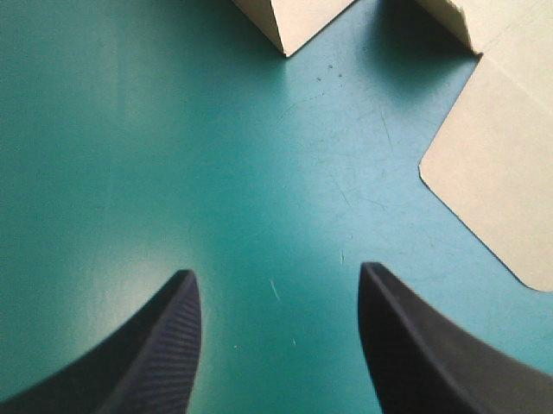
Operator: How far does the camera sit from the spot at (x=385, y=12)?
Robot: 34.0 centimetres
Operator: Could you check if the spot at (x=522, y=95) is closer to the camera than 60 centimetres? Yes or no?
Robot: yes
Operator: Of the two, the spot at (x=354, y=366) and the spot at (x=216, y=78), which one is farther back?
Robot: the spot at (x=216, y=78)
